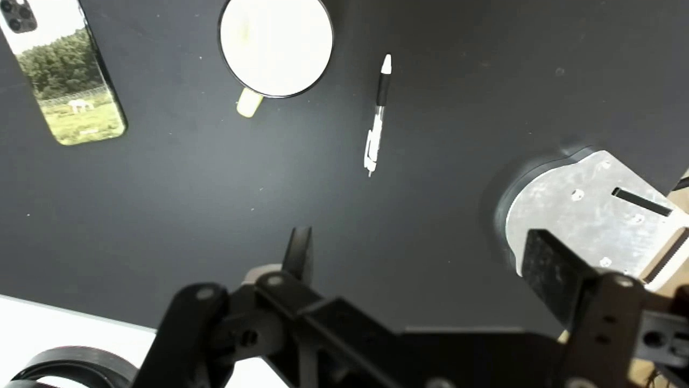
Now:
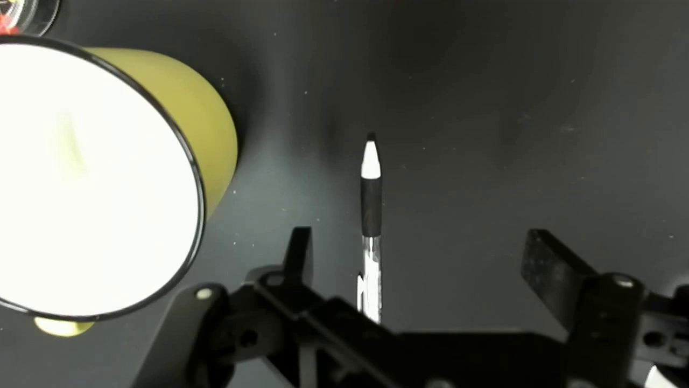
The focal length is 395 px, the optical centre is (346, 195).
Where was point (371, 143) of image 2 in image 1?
[388, 56]
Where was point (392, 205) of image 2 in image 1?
[392, 93]
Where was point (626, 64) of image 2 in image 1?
[515, 36]
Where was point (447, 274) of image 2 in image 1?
[415, 138]
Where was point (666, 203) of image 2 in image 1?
[530, 115]
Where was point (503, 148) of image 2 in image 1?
[451, 70]
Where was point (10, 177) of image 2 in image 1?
[261, 29]
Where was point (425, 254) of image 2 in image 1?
[405, 124]
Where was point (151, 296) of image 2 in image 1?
[300, 90]
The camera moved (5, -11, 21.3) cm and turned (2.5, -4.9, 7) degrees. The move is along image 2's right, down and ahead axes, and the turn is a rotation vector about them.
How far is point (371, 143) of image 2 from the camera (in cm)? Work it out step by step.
Same point in image 1: (388, 56)
Lens distortion: small
With the camera's turn undone = (388, 56) rotated by (-2.5, 4.9, -7) degrees = (405, 68)
Disparity in y = 68 - 143 = -75 px
Pixels from centre = 68 - 195 = -127 px
Depth = (focal length · move down - pixels from centre · move ahead) / disparity = (395 · (-11) - (-127) · 21.3) / (-75) = (-4345 - (-2705.1)) / (-75) = -1639.9 / (-75) = 21.9 cm
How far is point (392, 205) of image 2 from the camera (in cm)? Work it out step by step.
Same point in image 1: (392, 93)
Lens distortion: small
With the camera's turn undone = (392, 93) rotated by (-2.5, 4.9, -7) degrees = (414, 103)
Disparity in y = 103 - 205 = -102 px
Pixels from centre = 103 - 195 = -92 px
Depth = (focal length · move down - pixels from centre · move ahead) / disparity = (395 · (-11) - (-92) · 21.3) / (-102) = (-4345 - (-1959.6)) / (-102) = -2385.4 / (-102) = 23.4 cm
